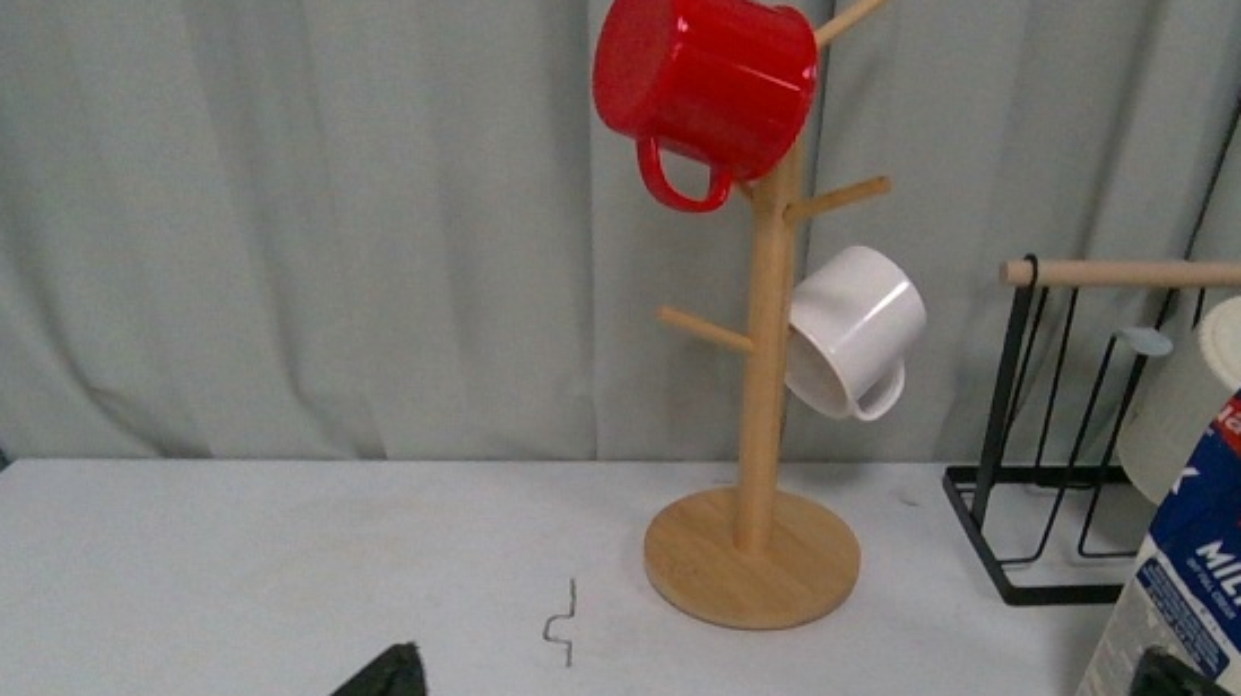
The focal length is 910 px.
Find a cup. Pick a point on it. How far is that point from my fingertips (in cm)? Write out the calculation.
Where the fingertips would meet: pixel (757, 653), depth ≈ 10.2 cm
Cup: pixel (855, 312), depth ≈ 45.9 cm
Forward = object depth - fingertip depth = 45.9 - 10.2 = 35.7 cm
Right of the fingertips ≈ 8.1 cm
Down from the fingertips ≈ -9.8 cm
Straight-line distance = sqrt(forward^2 + right^2 + down^2) = sqrt(35.7^2 + 8.1^2 + (-9.8)^2) = 37.9 cm
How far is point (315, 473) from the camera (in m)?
0.61
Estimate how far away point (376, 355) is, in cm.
55.7
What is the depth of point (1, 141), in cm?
48.1
